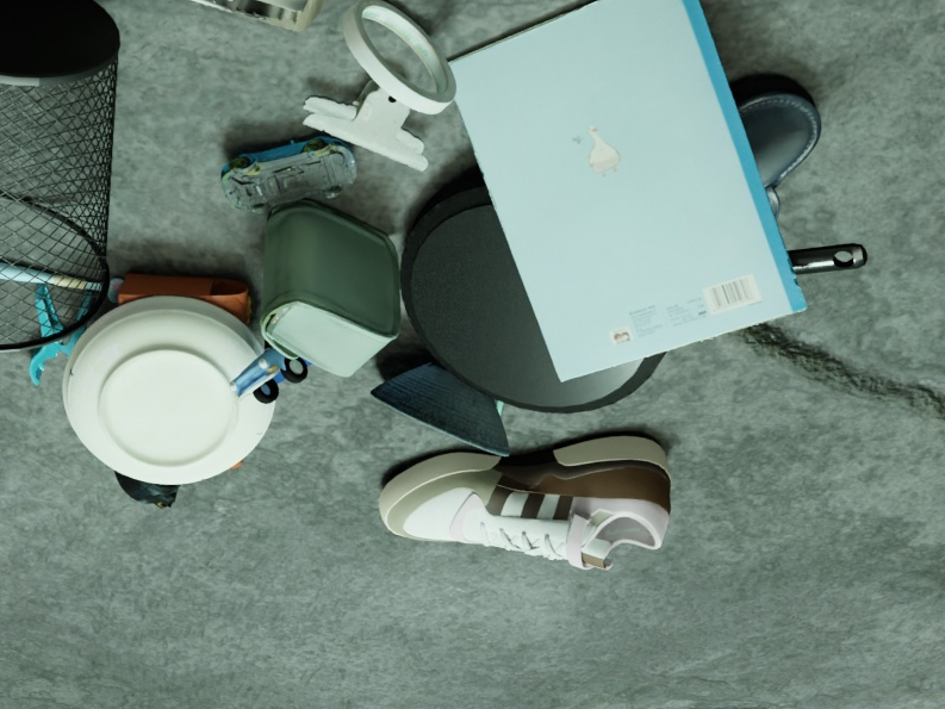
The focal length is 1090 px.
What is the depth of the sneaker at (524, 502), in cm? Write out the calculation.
Edges: (384, 525), (670, 496)
True size across the view ~ 28.6 cm
Size in the image = sqrt((670 - 384)**2 + (525 - 496)**2) = 287 px
Distance from the camera = focal length * true size / size in the image = 1090 * 28.6 / 287 = 108.6 cm
